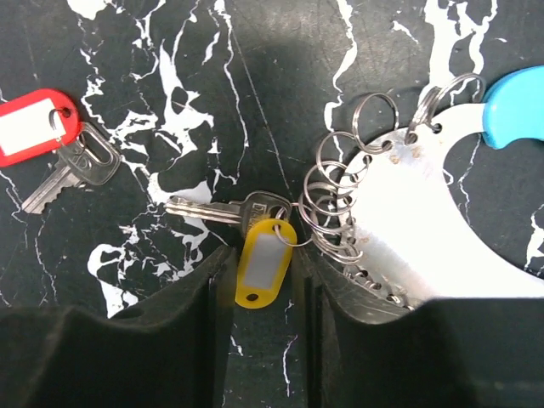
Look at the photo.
> Distance of the point at (93,16) from camera < 0.07 metres? (Y/N)
N
> Tell me the distance from the camera to the point at (207,127). Report lengths in m. No need to be exact. Leave out the unit.
0.13
> The point at (301,279) vs the point at (127,170): is the first one nearer the camera? (Y/N)
Y
> In this picture, how far from the camera is the point at (308,392) in m? No need to be exact. Leave out the unit.
0.10
> Please tell me the depth of the point at (245,292) as seen from the camera. Report lengths in m. No need to be exact. Leave out the unit.
0.15
